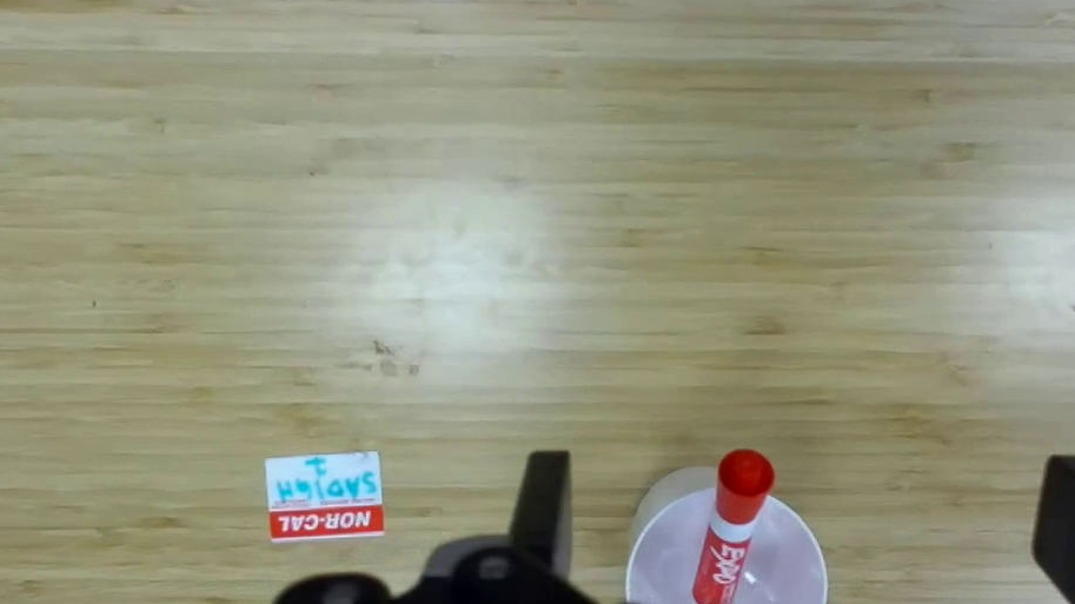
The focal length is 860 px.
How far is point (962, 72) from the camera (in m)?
0.390
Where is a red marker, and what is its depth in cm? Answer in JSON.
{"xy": [745, 472], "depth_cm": 27.5}
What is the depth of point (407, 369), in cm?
39.0
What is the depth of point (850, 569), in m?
0.405
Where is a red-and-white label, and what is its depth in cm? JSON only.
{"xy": [322, 484], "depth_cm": 39.1}
